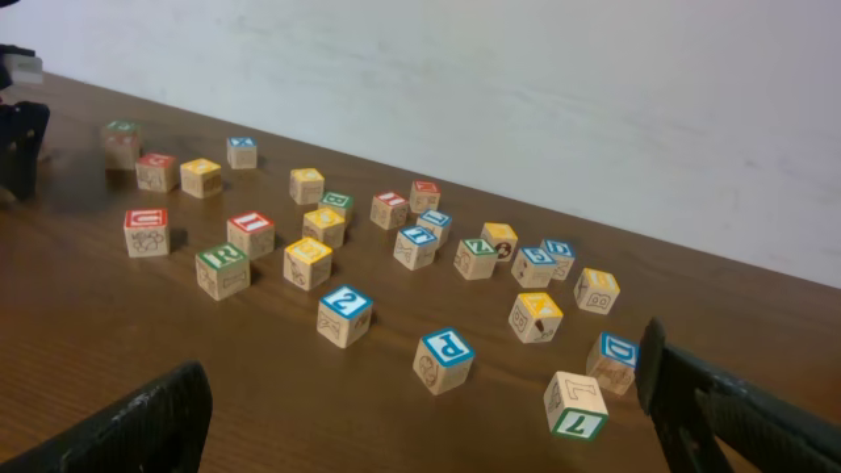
> Please say if the green cube at (221, 268) is on the left or right of the tool.
Left
> What forward advance puts the fingertips level with the green cube at (221, 268)? Measure in centimetres. A rough figure will do.
Approximately 21 cm
> Is the target, the yellow cube at (306, 260), left or right of where the fingers are?
Left
> After a 17 cm push forward along its pointing axis, is the end effector still shy of the yellow cube at (306, 260)?
Yes
